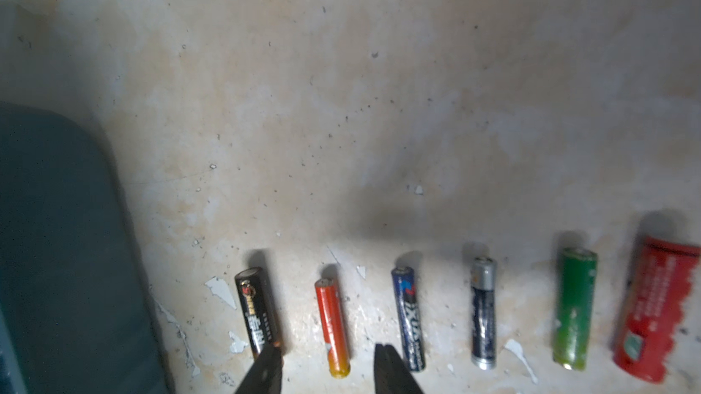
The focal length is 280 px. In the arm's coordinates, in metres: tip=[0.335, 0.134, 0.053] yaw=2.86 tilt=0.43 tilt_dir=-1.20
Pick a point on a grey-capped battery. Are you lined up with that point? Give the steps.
Grey-capped battery: at (482, 269)
Spot straight below the gripper: (350, 302)
Offset right in the picture ~ 0.053 m
Offset up in the picture ~ 0.025 m
Picture right, in the arm's axes = (cos(yaw), sin(yaw)) = (cos(2.86), sin(2.86)) = (-0.961, 0.278)
Picture up, in the arm's axes = (-sin(yaw), cos(yaw)) = (-0.278, -0.961)
Move = offset right * picture right + offset up * picture up = 0.053 * (-0.961, 0.278) + 0.025 * (-0.278, -0.961) = (-0.058, -0.009) m
Target = tip + move = (0.335, 0.134) + (-0.058, -0.009) = (0.277, 0.125) m
Length of the move = sqrt((-0.058)**2 + (-0.009)**2) = 0.059 m
Lined up (within 0.02 m)? 0.059 >= 0.02, so no
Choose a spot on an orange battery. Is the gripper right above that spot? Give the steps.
Orange battery: at (324, 285)
Spot straight below the gripper: (350, 302)
Offset right in the picture ~ -0.010 m
Offset up in the picture ~ 0.011 m
Picture right, in the arm's axes = (cos(yaw), sin(yaw)) = (cos(2.86), sin(2.86)) = (-0.961, 0.278)
Picture up, in the arm's axes = (-sin(yaw), cos(yaw)) = (-0.278, -0.961)
Move = offset right * picture right + offset up * picture up = -0.010 * (-0.961, 0.278) + 0.011 * (-0.278, -0.961) = (0.007, -0.013) m
Target = tip + move = (0.335, 0.134) + (0.007, -0.013) = (0.342, 0.121) m
Length of the move = sqrt(0.007**2 + (-0.013)**2) = 0.015 m
Lined up (within 0.02 m)? 0.015 < 0.02, so yes
